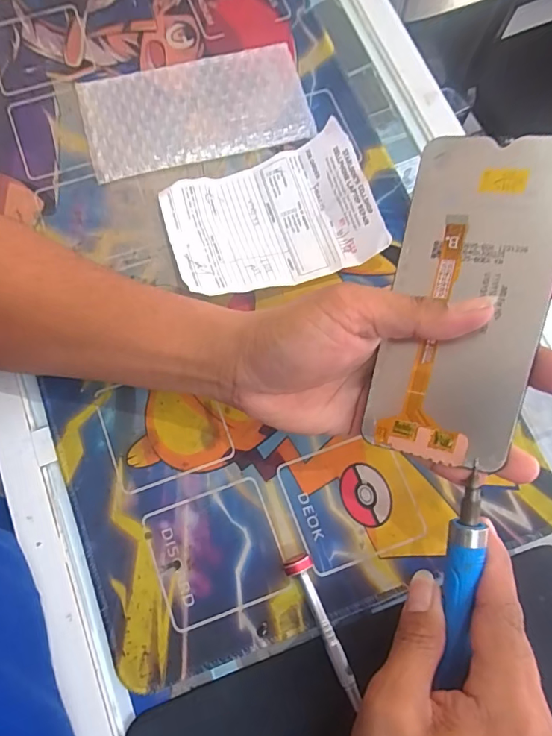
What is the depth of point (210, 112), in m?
0.359
